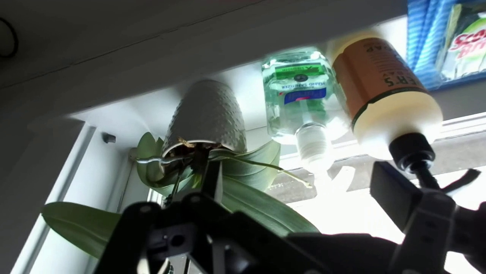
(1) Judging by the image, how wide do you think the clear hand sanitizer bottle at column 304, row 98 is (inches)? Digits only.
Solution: 2.6
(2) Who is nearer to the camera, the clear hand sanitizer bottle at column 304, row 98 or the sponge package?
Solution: clear hand sanitizer bottle
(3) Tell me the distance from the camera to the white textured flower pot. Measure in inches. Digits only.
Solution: 10.6
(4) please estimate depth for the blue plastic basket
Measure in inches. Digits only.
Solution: 10.5
